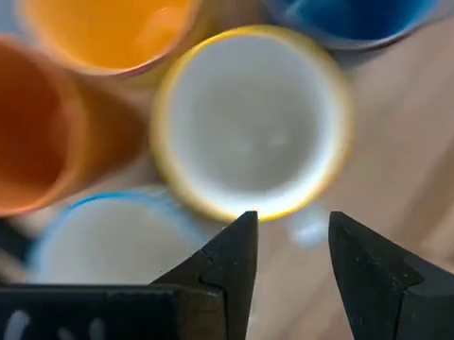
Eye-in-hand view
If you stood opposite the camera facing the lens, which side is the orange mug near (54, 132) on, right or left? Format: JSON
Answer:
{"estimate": "right"}
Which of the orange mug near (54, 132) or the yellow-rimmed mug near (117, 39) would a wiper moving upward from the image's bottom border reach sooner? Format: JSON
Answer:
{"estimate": "the orange mug"}
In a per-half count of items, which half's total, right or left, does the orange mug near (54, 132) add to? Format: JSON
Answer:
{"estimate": "left"}
